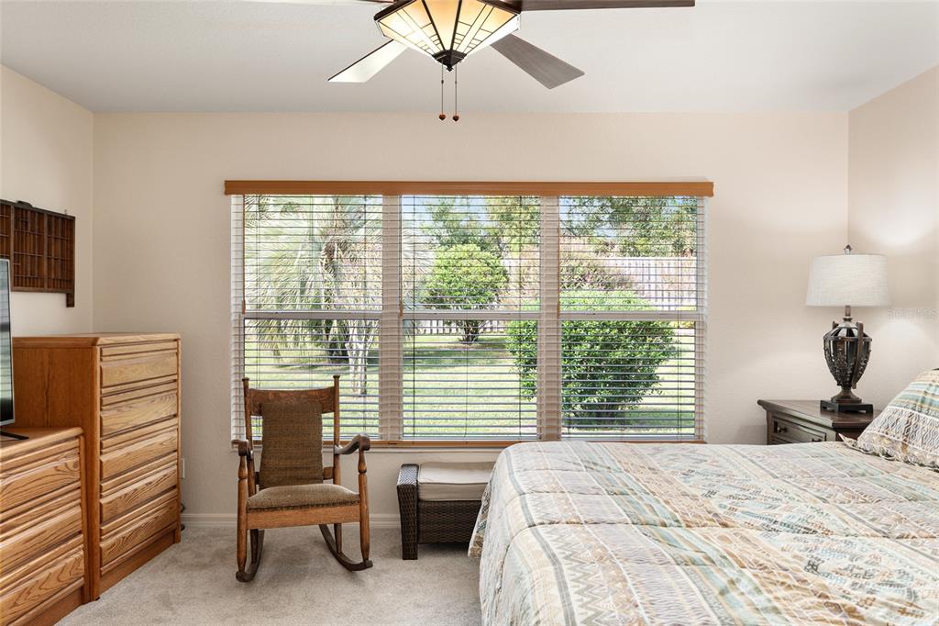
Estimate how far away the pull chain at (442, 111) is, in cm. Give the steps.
Edge pixels: (442, 66), (442, 121)
True size: about 15.5 cm
Size in pixels = 121 - 66 = 55 px
Focal length: about 730 px
Distance = focal length * true size / size in pixels = 730 * 15.5 / 55 = 205.7 cm
